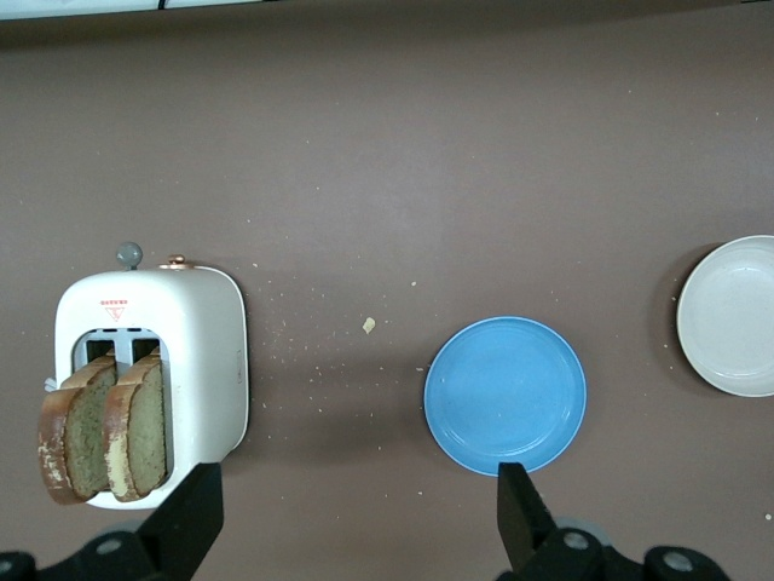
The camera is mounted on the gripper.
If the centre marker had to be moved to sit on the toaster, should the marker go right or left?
Left.

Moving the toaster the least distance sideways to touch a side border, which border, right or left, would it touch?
Left.

